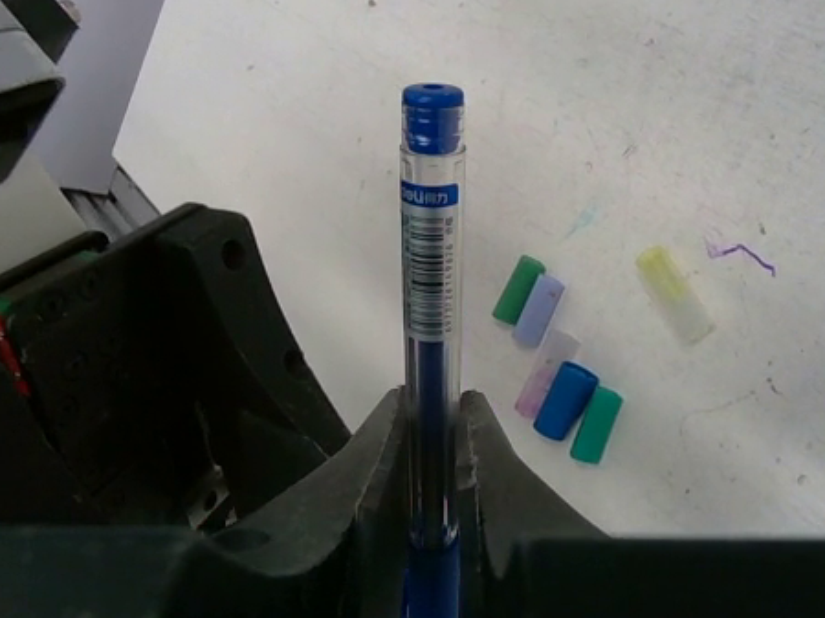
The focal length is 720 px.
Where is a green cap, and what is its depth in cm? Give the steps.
Pixel: (604, 406)
Edge pixels: (583, 460), (611, 390)
Size in pixels = sqrt((611 - 583)^2 + (460 - 390)^2) = 75 px
True size: about 3.1 cm
Depth = focal length * true size / size in pixels = 720 * 3.1 / 75 = 29.8 cm
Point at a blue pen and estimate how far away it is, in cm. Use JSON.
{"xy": [433, 107], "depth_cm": 9.3}
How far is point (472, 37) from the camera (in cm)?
36.0
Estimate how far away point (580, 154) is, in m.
0.315
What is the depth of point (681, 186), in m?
0.284
